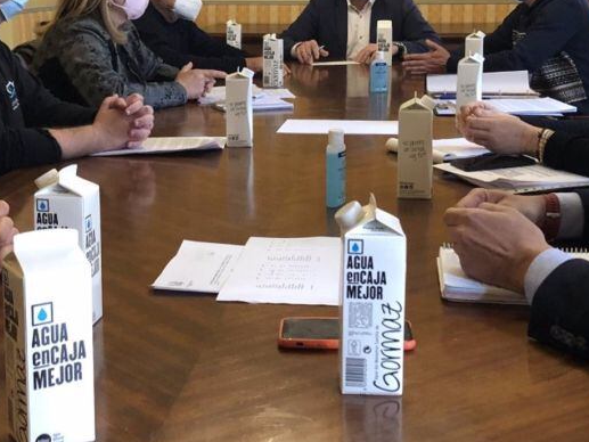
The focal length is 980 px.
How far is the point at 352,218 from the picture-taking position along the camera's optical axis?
3.41 feet

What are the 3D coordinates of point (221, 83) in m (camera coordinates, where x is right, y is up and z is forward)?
(-0.29, 0.55, 3.91)

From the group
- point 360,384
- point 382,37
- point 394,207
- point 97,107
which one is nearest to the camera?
point 360,384

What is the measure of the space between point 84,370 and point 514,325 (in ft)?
1.92

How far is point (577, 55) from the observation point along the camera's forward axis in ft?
12.9

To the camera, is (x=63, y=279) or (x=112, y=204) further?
(x=112, y=204)

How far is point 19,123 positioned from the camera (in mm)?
2655

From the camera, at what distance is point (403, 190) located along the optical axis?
1.89 m

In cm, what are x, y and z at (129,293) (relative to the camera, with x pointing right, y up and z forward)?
(-23, -10, 138)

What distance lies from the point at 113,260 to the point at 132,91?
5.89ft

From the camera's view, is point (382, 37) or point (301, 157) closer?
point (301, 157)

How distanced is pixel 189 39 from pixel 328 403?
3.71 meters

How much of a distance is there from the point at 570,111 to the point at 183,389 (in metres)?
2.35

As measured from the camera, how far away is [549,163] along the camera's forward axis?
213 centimetres

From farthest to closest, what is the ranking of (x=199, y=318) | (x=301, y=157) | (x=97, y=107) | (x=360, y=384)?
1. (x=97, y=107)
2. (x=301, y=157)
3. (x=199, y=318)
4. (x=360, y=384)

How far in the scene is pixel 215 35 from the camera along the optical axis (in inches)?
257

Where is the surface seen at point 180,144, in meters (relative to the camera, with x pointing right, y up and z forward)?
(-0.28, 0.19, 2.43)

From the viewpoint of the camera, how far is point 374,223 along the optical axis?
1.01m

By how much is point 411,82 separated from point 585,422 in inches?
117

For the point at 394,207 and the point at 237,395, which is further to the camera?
the point at 394,207

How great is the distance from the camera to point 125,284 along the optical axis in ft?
4.66

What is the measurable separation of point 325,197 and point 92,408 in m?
1.00

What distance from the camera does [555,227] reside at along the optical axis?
1.62 metres
